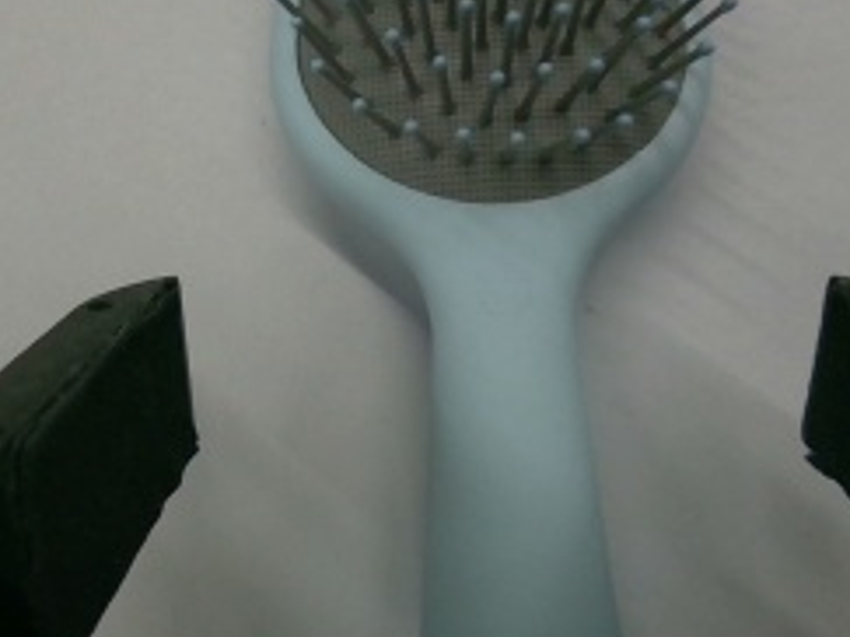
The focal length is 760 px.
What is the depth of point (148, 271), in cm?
15.5
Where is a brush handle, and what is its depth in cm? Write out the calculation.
Position in the image: (519, 589)
Opposite edges: (431, 467), (592, 467)
Size in pixels = 592 − 431 = 161 px
Actual size ≈ 2.5 cm
Distance from the camera = focal length × actual size ÷ size in pixels = 760 × 2.5 ÷ 161 = 11.8 cm
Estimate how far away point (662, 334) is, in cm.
14.9
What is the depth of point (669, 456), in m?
0.14
